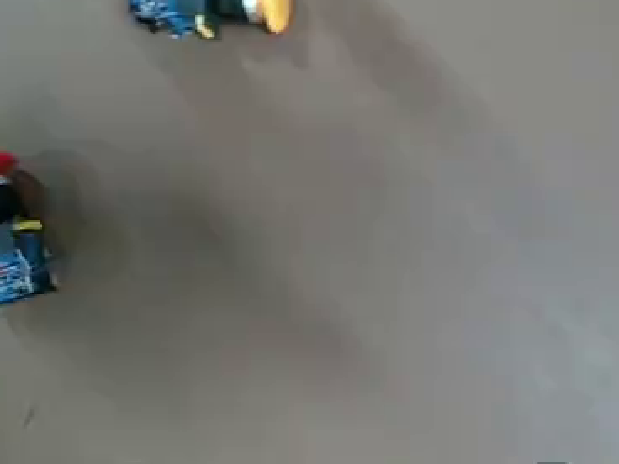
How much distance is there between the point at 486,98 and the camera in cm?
34.9

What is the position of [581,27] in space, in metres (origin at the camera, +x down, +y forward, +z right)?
(-0.113, 0.346, 0.150)

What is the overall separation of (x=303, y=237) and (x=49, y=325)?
144 mm

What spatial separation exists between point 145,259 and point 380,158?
0.453 feet

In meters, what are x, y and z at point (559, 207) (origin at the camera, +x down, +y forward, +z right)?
(-0.013, 0.342, 0.136)

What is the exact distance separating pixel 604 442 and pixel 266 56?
0.915ft

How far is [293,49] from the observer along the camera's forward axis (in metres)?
0.360

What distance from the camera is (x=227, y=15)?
34.9 centimetres

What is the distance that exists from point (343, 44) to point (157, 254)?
0.152 metres

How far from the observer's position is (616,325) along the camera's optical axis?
0.335 m

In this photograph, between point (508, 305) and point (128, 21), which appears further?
point (128, 21)

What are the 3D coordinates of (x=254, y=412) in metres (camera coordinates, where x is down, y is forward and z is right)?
(0.097, 0.352, -0.028)

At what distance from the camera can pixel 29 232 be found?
1.151 ft

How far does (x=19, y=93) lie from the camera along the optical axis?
1.225 feet

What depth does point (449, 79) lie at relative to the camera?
0.351 m

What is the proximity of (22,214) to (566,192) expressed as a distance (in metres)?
0.289

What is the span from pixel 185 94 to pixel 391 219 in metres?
0.130

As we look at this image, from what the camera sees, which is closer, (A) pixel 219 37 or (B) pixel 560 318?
(B) pixel 560 318

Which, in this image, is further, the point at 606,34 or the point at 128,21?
the point at 128,21

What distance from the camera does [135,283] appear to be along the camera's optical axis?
1.188ft

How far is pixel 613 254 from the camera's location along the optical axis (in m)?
0.338
